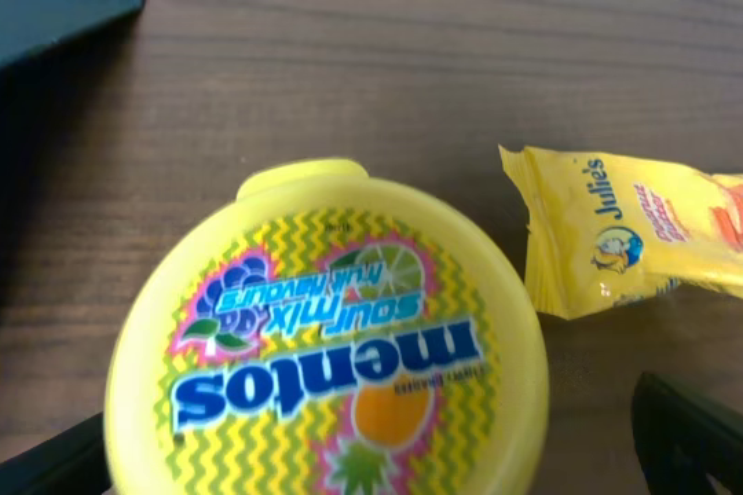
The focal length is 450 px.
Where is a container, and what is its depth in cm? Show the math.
Location: (329, 358)
Edge pixels: (124, 325), (538, 326)
Span in pixels = sqrt((538 - 124)^2 + (326 - 325)^2) = 414 px
Physical span ≈ 5.8 cm
Distance from the camera = focal length * physical span / span in pixels = 450 * 5.8 / 414 = 6.3 cm
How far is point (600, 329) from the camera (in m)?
0.15
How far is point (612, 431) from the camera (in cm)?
13.7
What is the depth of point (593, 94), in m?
0.20
